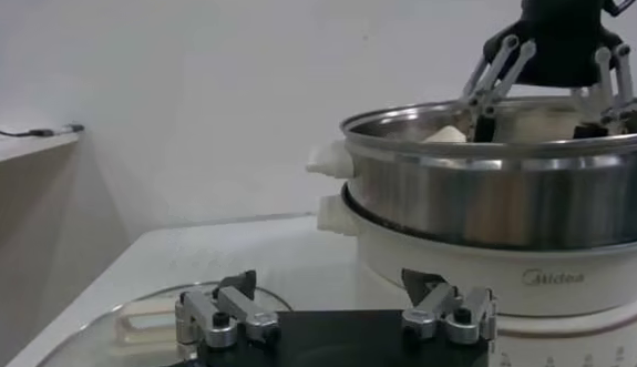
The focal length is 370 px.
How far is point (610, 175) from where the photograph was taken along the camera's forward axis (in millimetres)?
238

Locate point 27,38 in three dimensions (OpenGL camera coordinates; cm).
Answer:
(-55.1, 27.4, -67.7)

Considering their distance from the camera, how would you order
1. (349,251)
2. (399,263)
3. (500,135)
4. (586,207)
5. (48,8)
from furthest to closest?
(48,8), (349,251), (500,135), (399,263), (586,207)

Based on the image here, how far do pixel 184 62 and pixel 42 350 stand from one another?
510 mm

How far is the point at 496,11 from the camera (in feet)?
2.15

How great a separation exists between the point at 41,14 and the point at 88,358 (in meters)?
0.63

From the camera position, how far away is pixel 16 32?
2.213 feet

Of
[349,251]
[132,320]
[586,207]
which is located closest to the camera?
[586,207]

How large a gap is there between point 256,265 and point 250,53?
38.5cm

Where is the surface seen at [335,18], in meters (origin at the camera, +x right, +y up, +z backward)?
(0.029, 0.294, -0.659)

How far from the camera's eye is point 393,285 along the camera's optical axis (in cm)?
32.7

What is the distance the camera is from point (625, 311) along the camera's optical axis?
0.27 meters

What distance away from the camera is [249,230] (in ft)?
2.37

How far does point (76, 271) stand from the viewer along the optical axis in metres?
0.82

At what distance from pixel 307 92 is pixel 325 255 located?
309mm

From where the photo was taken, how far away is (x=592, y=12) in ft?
0.89

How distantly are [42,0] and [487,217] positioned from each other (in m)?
0.82

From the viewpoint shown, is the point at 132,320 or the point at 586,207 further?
the point at 132,320

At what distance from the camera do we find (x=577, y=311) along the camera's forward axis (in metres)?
0.26

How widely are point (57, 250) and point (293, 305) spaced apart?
65.0cm

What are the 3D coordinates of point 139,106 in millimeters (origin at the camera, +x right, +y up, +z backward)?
(-354, 150, -711)

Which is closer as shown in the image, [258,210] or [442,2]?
[442,2]

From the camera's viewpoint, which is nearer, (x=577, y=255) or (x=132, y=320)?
(x=577, y=255)
